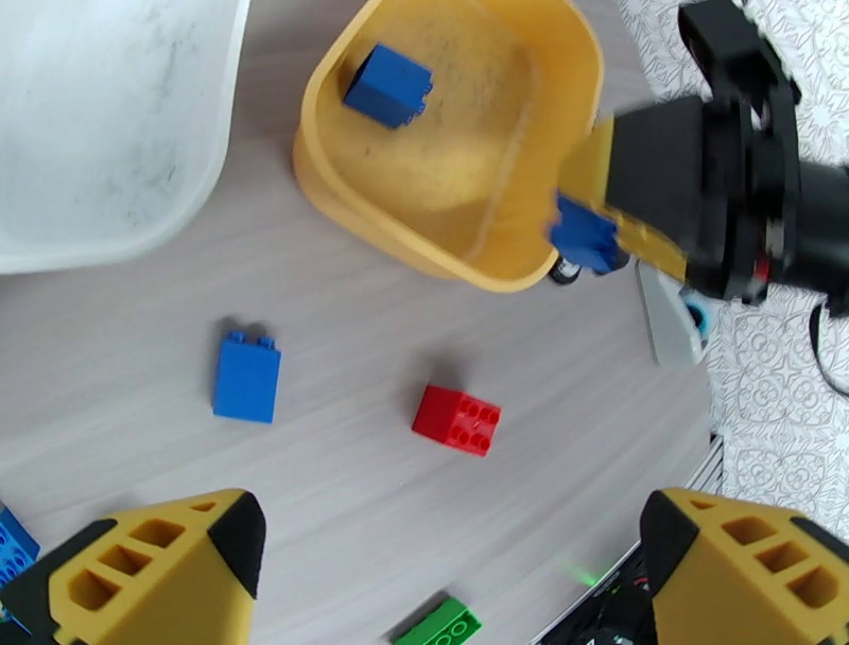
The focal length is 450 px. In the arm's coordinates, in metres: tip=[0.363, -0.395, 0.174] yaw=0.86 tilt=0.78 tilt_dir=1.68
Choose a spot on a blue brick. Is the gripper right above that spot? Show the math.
Blue brick: pixel (391, 86)
Spot straight below the gripper: (271, 421)
Error right in the image ≈ 0.046 m
Error up in the image ≈ 0.184 m
Image right, in the arm's axes = (cos(yaw), sin(yaw)) = (cos(0.86), sin(0.86)) = (0.652, 0.758)
Image up, in the arm's axes = (-sin(yaw), cos(yaw)) = (-0.758, 0.652)
Move = error right × image right + error up × image up = 0.046 × (0.652, 0.758) + 0.184 × (-0.758, 0.652) = (-0.109, 0.155) m
Target = tip + move = (0.363, -0.395) + (-0.109, 0.155) = (0.254, -0.240) m
Length of the move = √((-0.109)² + 0.155²) = 0.189 m
Lined up (within 0.02 m)? 0.189 ≥ 0.02, so no
